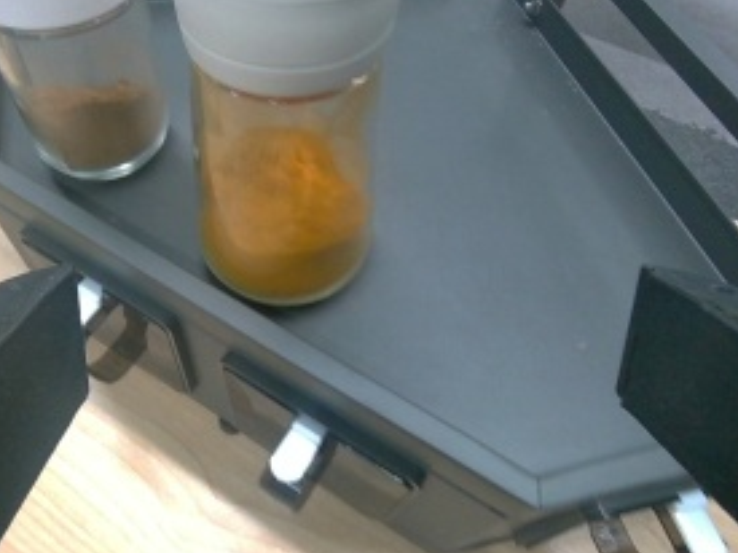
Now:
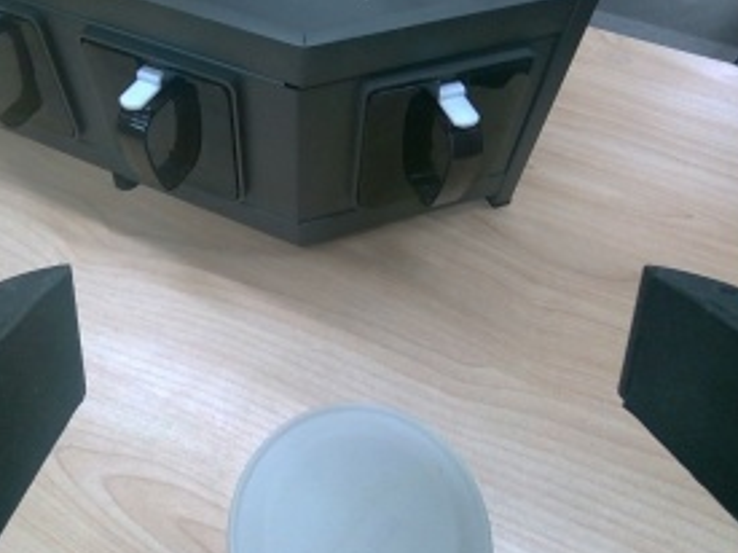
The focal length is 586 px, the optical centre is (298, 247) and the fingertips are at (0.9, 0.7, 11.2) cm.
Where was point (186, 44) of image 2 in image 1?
[356, 416]
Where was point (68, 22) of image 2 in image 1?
[207, 338]
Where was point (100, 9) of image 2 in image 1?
[253, 354]
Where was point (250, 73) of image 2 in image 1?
[438, 475]
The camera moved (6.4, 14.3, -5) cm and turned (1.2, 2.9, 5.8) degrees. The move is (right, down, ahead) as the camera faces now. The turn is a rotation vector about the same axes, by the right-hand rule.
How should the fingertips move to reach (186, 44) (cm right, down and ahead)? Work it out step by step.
Match in image 1: (356, 416)
Lens distortion: small
Corrected for the turn = (356, 416) rotated by (-1.2, -2.9, -5.8) degrees = (344, 423)
Shift in y = 423 - 44 = 379 px
Pixels from centre = 423 - 247 = 176 px
Depth = (focal length · move down - pixels from centre · move ahead) / shift = (586 · 14.3 - 176 · (-5)) / 379 = (8379.8 - (-880)) / 379 = 9259.8 / 379 = 24.4 cm
Right of the camera = (x - centre x) · depth / focal length = (186 - 298) · 24.4 / 586 = -4.7 cm
Down from the camera = (y - centre y) · depth / focal length = (44 - 247) · 24.4 / 586 = -8.5 cm
From the fingertips = (right, down, depth) - fingertips = (-4.7, -8.5, 24.4) - (0.9, 0.7, 11.2) = (-5.6, -9.2, 13.2) cm
Between the fingers? no
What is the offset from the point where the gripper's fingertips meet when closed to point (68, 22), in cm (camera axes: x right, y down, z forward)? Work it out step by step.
Match in image 1: (207, 338)
Lens distortion: small
Corrected for the turn = (207, 338) rotated by (-1.2, -2.9, -5.8) degrees = (186, 362)
Shift in y = 362 - 22 = 340 px
Pixels from centre = 362 - 247 = 115 px
Depth = (focal length · move down - pixels from centre · move ahead) / shift = (586 · 14.3 - 115 · (-5)) / 340 = (8379.8 - (-575)) / 340 = 8954.8 / 340 = 26.3 cm
Right of the camera ≈ -10.5 cm
Down from the camera ≈ -10.2 cm
From the fingertips = (right, down, depth) - fingertips = (-10.5, -10.2, 26.3) - (0.9, 0.7, 11.2) = (-11.4, -10.9, 15.1) cm
Between the fingers? no
